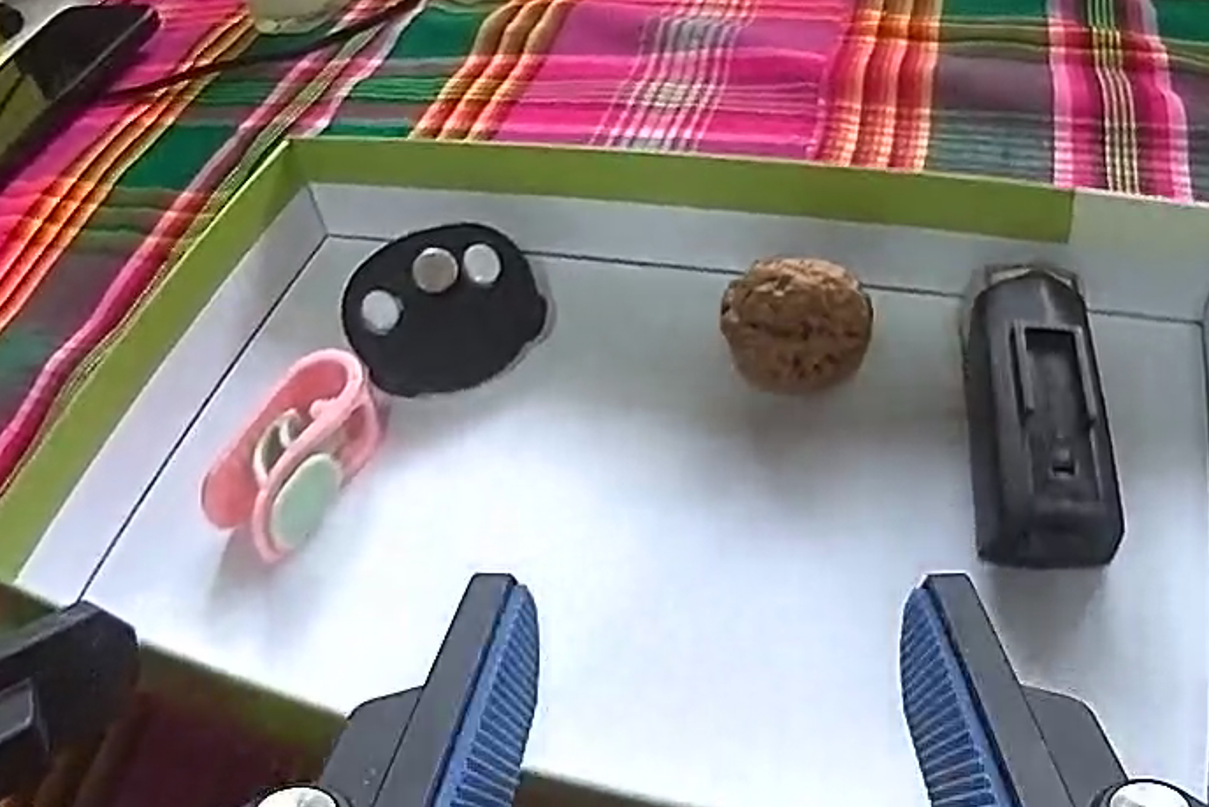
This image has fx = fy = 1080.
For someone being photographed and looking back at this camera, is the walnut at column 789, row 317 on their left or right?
Left
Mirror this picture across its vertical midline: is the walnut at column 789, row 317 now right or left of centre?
Left
